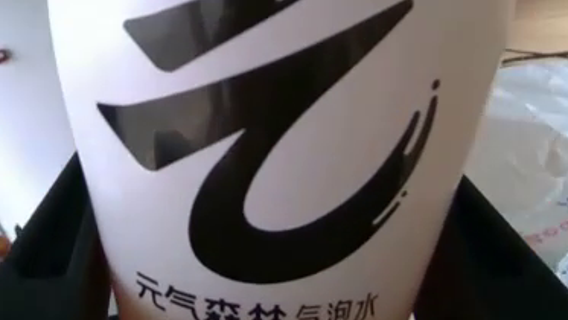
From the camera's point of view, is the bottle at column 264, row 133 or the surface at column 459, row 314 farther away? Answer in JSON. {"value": "surface at column 459, row 314"}
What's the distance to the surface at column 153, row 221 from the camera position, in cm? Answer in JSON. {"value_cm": 6.9}
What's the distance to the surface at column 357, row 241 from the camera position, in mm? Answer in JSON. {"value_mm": 72}
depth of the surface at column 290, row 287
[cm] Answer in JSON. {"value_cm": 7.4}
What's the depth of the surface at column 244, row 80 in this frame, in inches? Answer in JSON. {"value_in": 2.3}
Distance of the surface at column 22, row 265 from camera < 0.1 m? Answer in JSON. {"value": true}
